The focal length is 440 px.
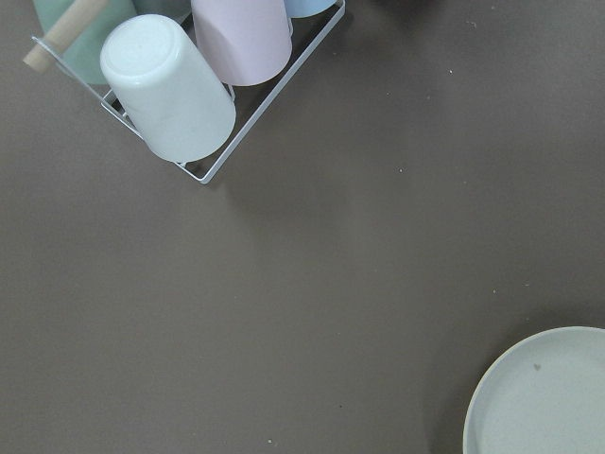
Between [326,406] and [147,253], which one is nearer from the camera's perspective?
[326,406]

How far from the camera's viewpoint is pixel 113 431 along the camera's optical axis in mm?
400

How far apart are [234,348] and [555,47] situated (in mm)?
422

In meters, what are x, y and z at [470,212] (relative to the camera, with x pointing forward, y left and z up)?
(0.410, -0.157, 0.015)

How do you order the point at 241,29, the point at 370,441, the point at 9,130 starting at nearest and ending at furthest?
the point at 241,29 < the point at 370,441 < the point at 9,130

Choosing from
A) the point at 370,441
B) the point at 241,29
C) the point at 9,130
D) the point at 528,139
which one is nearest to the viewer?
the point at 241,29

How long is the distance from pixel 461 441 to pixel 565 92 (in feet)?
1.11

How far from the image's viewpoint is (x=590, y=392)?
379 millimetres

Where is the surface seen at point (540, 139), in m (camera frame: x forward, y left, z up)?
(0.415, -0.225, 0.085)

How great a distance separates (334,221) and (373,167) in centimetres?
6.5

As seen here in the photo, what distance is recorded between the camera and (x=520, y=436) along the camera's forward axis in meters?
0.38

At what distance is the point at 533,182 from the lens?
41.0cm

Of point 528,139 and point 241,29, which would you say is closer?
point 241,29

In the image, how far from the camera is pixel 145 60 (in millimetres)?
270

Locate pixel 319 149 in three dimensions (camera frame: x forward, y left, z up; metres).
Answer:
(0.426, -0.017, 0.077)

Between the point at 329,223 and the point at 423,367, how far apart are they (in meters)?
0.15

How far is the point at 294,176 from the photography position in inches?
16.67

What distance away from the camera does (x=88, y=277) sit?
16.56 inches

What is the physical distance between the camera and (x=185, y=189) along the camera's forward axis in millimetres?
427

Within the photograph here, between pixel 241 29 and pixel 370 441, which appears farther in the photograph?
pixel 370 441

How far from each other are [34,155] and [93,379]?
0.23 meters

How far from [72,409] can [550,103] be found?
0.53 metres

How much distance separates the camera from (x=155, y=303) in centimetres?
41.4
